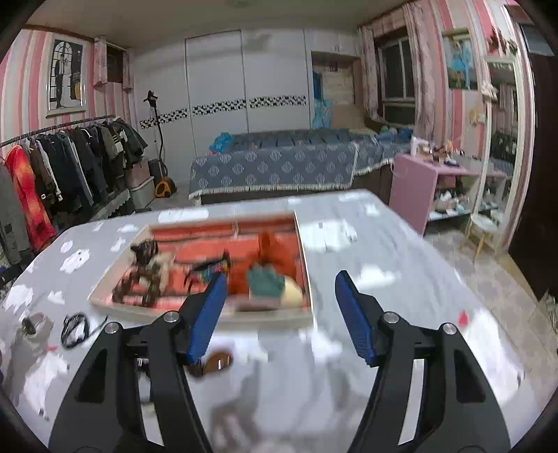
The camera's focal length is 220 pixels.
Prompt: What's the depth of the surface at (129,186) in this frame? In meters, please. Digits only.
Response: 2.39

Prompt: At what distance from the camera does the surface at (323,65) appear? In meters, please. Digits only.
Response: 2.92

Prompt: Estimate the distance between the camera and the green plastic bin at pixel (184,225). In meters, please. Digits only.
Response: not in frame

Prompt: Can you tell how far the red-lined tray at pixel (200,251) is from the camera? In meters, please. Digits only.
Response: 0.37

